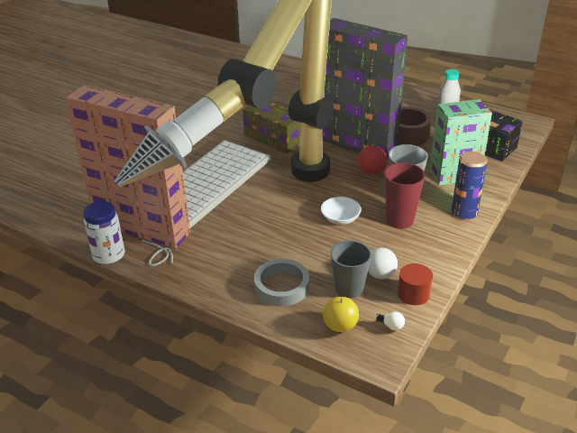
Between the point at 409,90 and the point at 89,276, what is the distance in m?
1.164

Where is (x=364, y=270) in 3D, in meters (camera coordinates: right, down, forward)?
(0.130, 0.092, 1.224)

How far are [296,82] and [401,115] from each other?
1.141 feet

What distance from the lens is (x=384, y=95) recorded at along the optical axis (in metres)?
1.514

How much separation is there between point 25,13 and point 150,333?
3.690 feet

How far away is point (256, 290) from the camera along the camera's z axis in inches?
49.88

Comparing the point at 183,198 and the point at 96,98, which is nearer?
the point at 96,98

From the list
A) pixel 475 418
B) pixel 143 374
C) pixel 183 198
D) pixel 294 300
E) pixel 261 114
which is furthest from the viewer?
pixel 143 374

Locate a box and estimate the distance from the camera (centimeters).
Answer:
(457, 136), 146.4 centimeters

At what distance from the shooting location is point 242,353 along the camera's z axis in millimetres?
2028

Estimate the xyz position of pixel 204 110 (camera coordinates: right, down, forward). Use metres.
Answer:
(-0.130, -0.163, 1.107)

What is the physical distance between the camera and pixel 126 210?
1.378m

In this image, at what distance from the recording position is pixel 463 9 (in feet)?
11.221

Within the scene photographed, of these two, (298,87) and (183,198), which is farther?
(298,87)

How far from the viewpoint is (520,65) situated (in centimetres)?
343.1

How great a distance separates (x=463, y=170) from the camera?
136.8 centimetres

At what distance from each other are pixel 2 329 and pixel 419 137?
1.340m

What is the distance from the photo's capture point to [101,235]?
1298 millimetres
